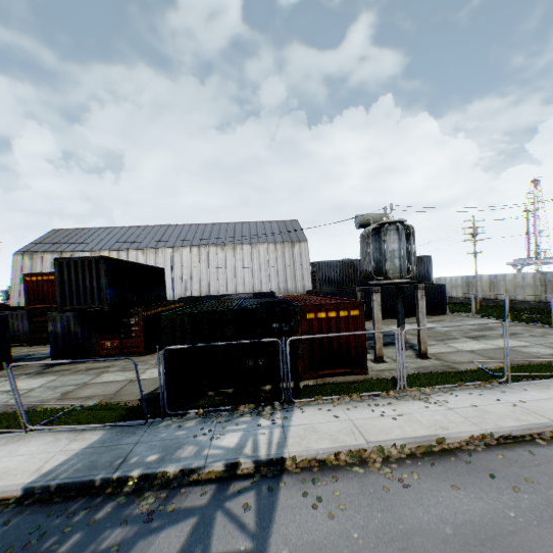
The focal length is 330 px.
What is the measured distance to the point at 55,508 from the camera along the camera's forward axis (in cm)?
625

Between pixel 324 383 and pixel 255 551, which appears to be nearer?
pixel 255 551

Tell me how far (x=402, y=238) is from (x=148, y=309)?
1596 cm

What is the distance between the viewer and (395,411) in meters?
9.05

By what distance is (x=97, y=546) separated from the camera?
5.18 m

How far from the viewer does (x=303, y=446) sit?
7477 millimetres

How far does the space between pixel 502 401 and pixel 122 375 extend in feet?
50.2

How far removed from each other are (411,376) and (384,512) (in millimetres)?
7662

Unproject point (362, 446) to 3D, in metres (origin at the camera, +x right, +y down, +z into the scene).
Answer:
(2.01, 3.94, 7.26)

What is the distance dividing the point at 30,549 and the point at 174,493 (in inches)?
89.8

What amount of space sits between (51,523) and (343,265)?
29.3 meters

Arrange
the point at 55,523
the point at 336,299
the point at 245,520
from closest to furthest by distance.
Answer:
the point at 245,520 < the point at 55,523 < the point at 336,299

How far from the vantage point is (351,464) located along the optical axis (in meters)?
6.89

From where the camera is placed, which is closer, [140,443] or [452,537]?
[452,537]

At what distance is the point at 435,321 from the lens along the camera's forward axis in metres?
26.4

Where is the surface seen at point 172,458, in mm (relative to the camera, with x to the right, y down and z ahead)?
(-2362, 4206, 7404)

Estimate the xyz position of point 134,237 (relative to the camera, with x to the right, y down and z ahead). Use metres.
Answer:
(-25.66, -6.89, 60.99)

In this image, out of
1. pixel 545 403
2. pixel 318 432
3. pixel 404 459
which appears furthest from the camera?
pixel 545 403

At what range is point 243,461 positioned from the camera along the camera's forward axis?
7066mm

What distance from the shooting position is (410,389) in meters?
10.3

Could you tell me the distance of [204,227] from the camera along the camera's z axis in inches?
2581

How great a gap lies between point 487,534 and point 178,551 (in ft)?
15.7

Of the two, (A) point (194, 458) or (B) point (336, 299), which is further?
(B) point (336, 299)
